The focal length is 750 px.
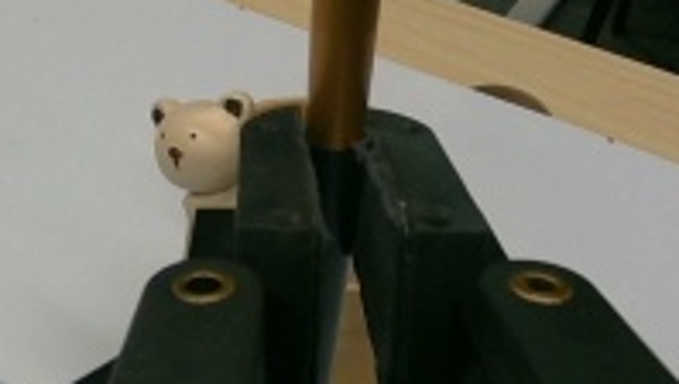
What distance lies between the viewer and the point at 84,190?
0.309m

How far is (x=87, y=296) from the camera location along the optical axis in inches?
10.81

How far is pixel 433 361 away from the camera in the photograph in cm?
7.8

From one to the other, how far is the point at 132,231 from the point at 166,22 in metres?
0.143

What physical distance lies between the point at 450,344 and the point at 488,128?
10.89 inches

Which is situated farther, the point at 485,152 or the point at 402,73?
the point at 402,73

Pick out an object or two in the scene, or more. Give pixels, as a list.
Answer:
- little wooden holder (354, 361)

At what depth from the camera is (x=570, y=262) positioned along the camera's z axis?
11.73 inches

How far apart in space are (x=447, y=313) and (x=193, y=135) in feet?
0.422

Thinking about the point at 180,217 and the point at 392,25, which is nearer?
the point at 180,217

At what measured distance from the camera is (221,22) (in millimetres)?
392

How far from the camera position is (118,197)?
0.307 meters

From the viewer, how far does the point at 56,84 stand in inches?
13.83

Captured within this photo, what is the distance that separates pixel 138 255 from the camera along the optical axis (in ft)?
0.947

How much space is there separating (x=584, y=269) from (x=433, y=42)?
174 mm

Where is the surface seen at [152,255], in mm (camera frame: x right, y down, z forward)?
(-73, 25, 289)

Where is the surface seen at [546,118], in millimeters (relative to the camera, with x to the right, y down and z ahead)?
(94, -34, 350)
